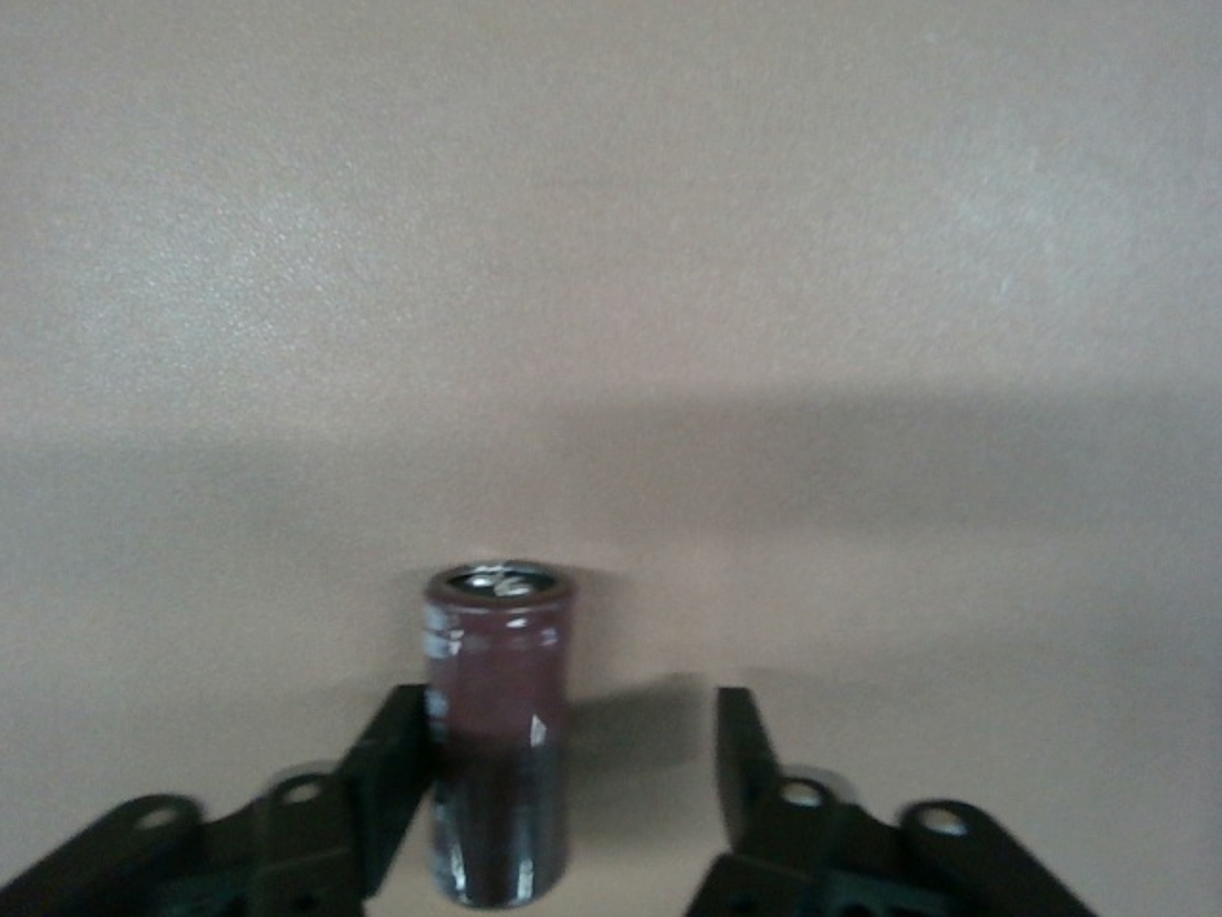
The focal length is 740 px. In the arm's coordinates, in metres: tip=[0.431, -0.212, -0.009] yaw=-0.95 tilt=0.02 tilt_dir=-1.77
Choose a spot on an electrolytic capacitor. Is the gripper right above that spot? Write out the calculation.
Electrolytic capacitor: at (497, 757)
Spot straight below the gripper: (570, 746)
Error right in the picture ~ -0.012 m
Error up in the picture ~ 0.013 m
Picture right, in the arm's axes = (cos(yaw), sin(yaw)) = (cos(-0.95), sin(-0.95)) = (0.582, -0.813)
Picture up, in the arm's axes = (-sin(yaw), cos(yaw)) = (0.813, 0.582)
Move = error right * picture right + error up * picture up = -0.012 * (0.582, -0.813) + 0.013 * (0.813, 0.582) = (0.004, 0.017) m
New position = tip + move = (0.431, -0.212) + (0.004, 0.017) = (0.435, -0.195) m
Distance to move = sqrt(0.004**2 + 0.017**2) = 0.017 m
Lined up (within 0.02 m)? 0.017 < 0.02, so yes
